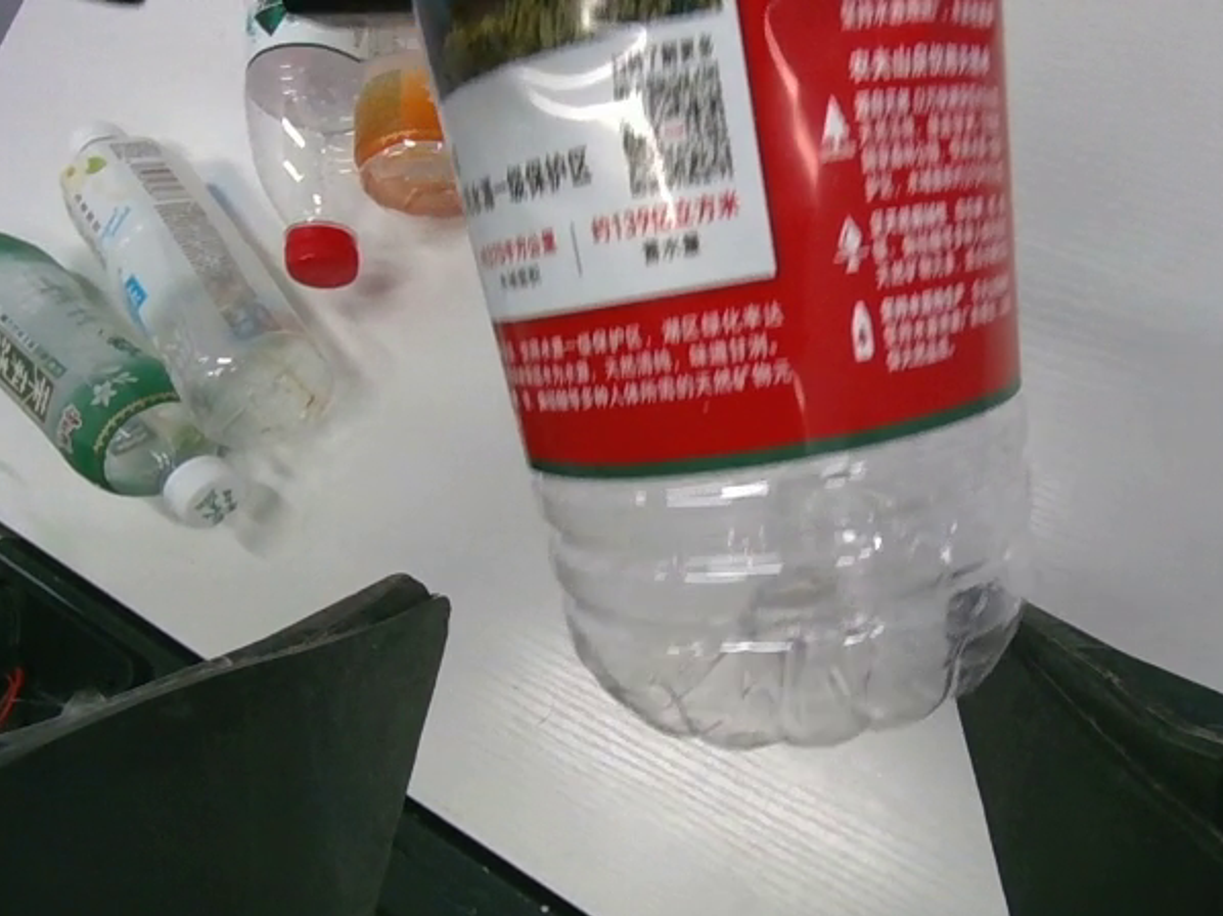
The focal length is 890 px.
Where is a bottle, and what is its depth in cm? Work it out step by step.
Pixel: (9, 307)
Opposite edges: (38, 423), (124, 339)
Span in the image = √((124 - 38)² + (423 - 339)²) = 120 px
Actual span ≈ 5.4 cm
Distance from the camera = focal length · actual span / span in the image = 890 · 5.4 / 120 = 40.0 cm
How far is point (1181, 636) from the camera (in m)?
0.31
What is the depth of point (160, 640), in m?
0.44
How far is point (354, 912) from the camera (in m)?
0.11
